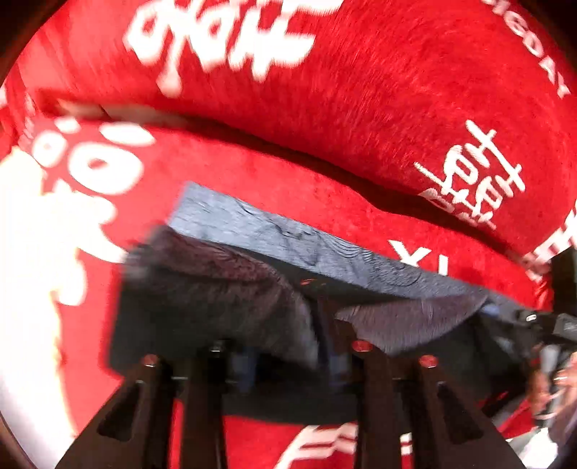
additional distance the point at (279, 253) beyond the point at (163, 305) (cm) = 4.1
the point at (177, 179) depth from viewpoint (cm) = 19.1
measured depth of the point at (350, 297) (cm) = 18.8
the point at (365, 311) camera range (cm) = 18.6
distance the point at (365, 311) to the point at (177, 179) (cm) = 21.6
